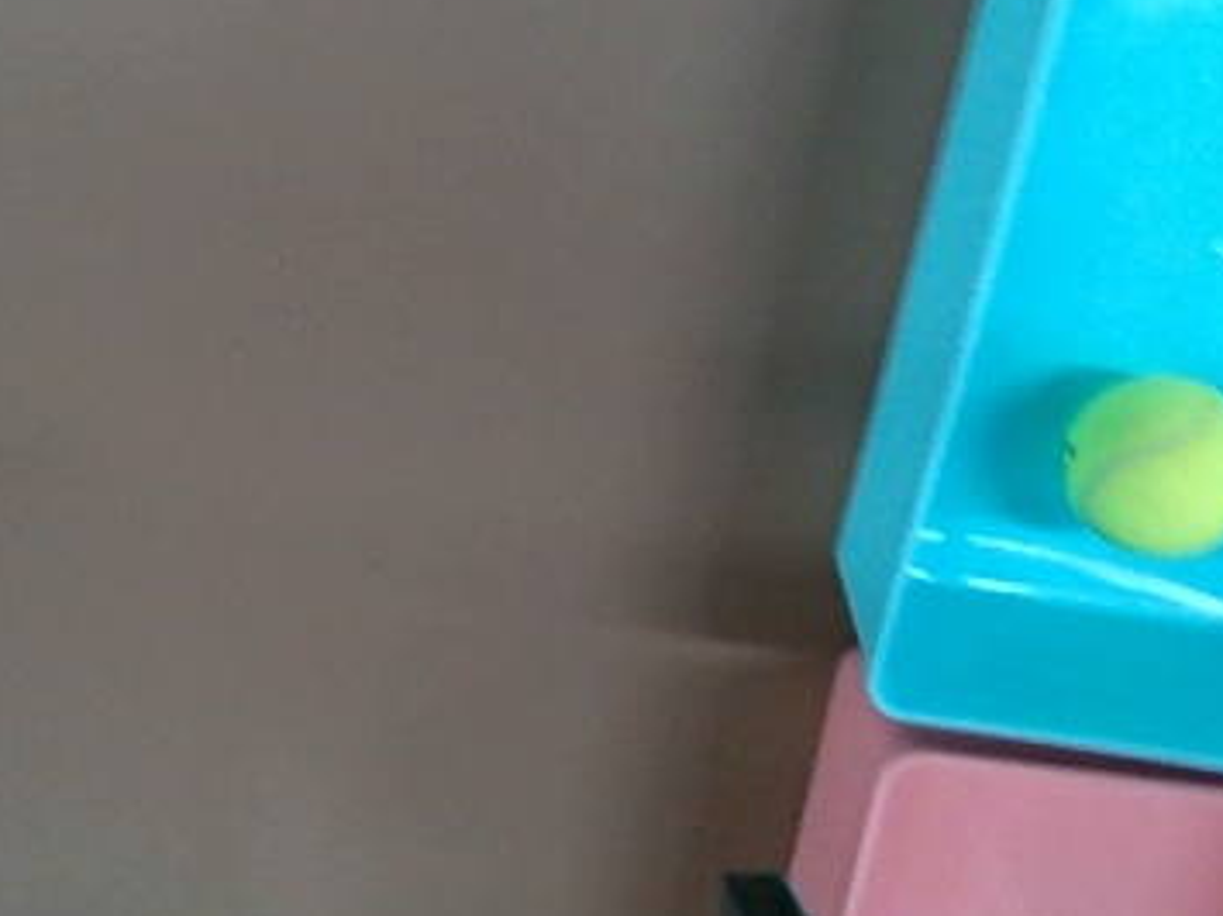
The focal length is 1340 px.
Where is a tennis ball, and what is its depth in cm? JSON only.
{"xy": [1169, 463], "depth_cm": 46.5}
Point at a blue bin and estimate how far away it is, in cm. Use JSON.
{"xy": [966, 273], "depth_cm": 42.8}
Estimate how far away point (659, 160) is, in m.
0.494
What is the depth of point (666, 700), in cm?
55.8
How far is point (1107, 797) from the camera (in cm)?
55.6
